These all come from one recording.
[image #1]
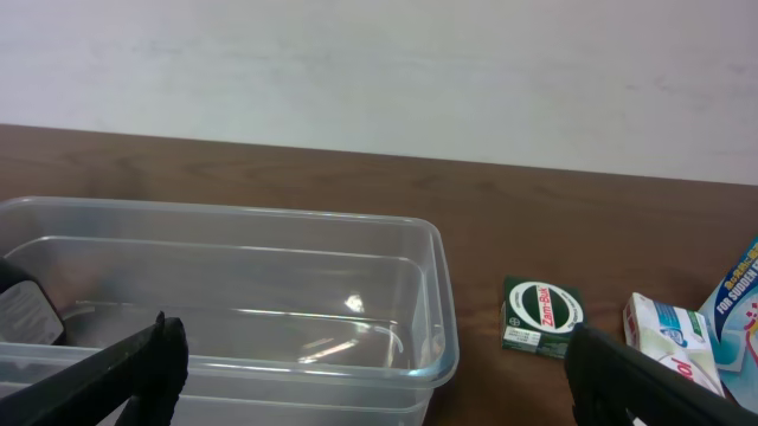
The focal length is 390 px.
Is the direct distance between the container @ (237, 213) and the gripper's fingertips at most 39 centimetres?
yes

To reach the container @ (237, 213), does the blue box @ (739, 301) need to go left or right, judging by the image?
left

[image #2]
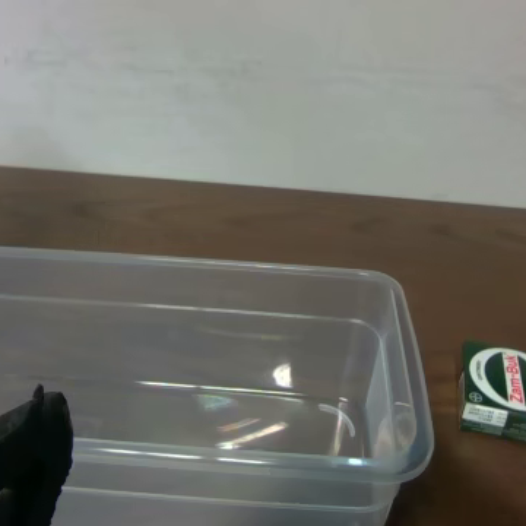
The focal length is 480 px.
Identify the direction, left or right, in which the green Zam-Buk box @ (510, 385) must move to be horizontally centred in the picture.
left

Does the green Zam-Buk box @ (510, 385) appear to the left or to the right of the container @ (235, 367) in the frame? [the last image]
right

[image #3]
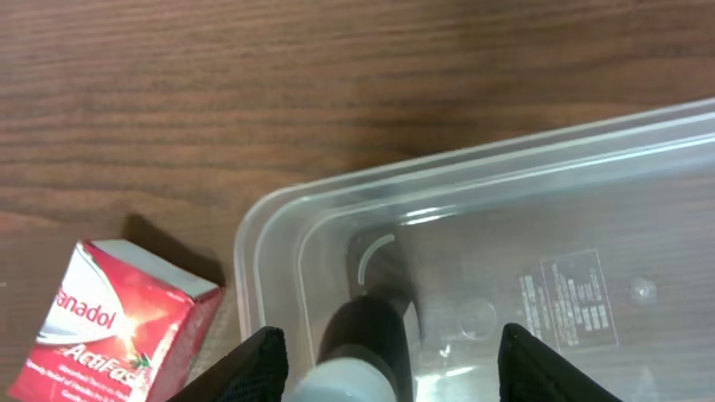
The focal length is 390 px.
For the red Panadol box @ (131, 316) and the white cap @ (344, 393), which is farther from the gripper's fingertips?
red Panadol box

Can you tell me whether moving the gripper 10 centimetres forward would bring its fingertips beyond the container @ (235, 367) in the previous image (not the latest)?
no

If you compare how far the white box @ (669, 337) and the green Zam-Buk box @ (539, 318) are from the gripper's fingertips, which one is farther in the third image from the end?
white box

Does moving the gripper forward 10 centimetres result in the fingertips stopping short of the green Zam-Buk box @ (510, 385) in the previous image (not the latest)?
yes

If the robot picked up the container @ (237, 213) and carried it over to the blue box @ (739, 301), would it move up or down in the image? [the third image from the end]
down

